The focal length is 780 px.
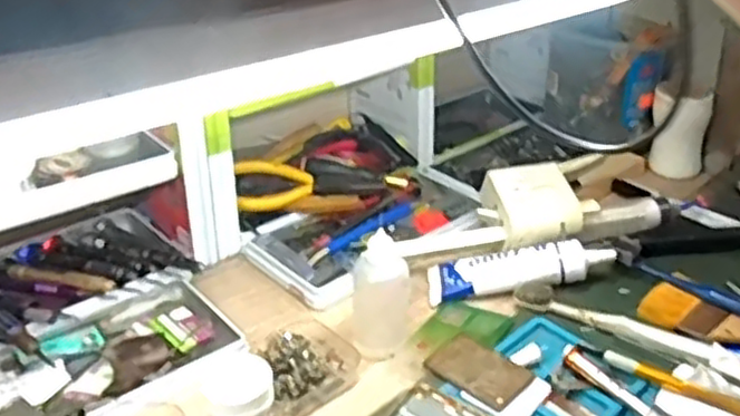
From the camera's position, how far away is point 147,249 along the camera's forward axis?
0.603 m

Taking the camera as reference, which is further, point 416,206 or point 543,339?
point 416,206

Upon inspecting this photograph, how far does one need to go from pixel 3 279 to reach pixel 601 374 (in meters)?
0.400

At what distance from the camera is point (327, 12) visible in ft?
1.132

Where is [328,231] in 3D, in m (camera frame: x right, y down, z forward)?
(-0.031, 0.017, 0.662)

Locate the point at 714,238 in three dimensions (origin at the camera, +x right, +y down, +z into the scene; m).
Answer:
(0.278, 0.026, 0.603)

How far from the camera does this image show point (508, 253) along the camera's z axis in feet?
1.879

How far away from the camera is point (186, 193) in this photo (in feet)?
1.885

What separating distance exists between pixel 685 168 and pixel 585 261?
0.726 feet

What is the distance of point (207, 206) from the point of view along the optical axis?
58.7 centimetres

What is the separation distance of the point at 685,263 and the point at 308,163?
31.7 centimetres

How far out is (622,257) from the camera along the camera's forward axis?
0.569 meters

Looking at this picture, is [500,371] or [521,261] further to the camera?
[521,261]

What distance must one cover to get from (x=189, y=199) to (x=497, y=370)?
0.809 ft

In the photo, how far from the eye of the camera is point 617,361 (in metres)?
0.480

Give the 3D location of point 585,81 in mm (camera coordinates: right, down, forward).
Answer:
(205, -120, 716)

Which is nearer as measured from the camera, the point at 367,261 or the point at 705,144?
the point at 367,261

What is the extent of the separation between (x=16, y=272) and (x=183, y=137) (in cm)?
14.6

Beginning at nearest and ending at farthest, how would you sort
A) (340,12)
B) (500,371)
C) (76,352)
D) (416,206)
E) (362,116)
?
(340,12), (500,371), (76,352), (416,206), (362,116)

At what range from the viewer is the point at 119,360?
52.3cm

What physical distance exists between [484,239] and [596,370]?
0.479ft

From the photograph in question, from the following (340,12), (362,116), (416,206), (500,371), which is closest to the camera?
(340,12)

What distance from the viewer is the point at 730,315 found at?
51.7 centimetres
